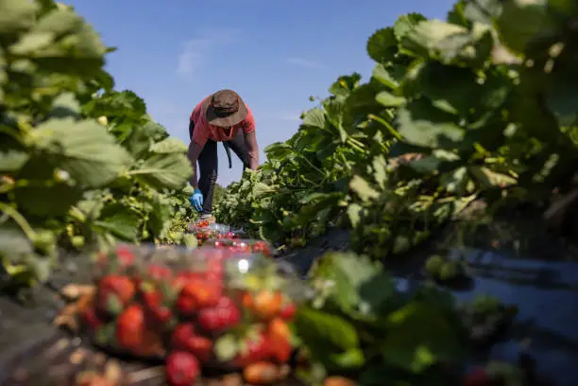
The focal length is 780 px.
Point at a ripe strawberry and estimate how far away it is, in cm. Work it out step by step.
Position in the image: (280, 340)
Edge pixels: (276, 318), (283, 362)
Apparent size = √((283 - 276)² + (362 - 318)²) = 45 px
Physical size ≈ 3.7 cm
Distance from the camera = focal length · physical size / apparent size = 780 · 3.7 / 45 = 64.1 cm
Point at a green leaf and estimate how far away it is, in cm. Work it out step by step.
Position in the image: (81, 150)
Edge pixels: (36, 129), (125, 169)
Apparent size = √((125 - 36)² + (169 - 129)²) = 98 px
Physical size ≈ 9.7 cm
Distance from the camera = focal length · physical size / apparent size = 780 · 9.7 / 98 = 77.2 cm
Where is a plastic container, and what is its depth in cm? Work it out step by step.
Position in the image: (192, 306)
Edge pixels: (88, 302), (294, 309)
Apparent size = √((294 - 88)² + (309 - 302)²) = 206 px
Physical size ≈ 17.3 cm
Distance from the camera = focal length · physical size / apparent size = 780 · 17.3 / 206 = 65.5 cm
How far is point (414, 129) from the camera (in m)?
0.876
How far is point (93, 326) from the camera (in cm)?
68.2
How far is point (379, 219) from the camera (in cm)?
101.9
